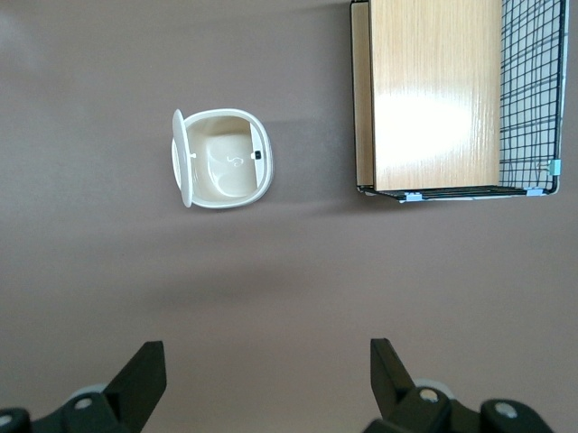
Point [165, 392] has a depth from the camera of sixty-five centimetres.
Measured in 3D, the distance from point [451, 344] to point [345, 266] is twenty-four centimetres.
The actual distance between point [446, 241] and point [277, 312] is close to thirty-two centimetres.
From the viewpoint of this photo, point [451, 344] is sixty-three centimetres away.
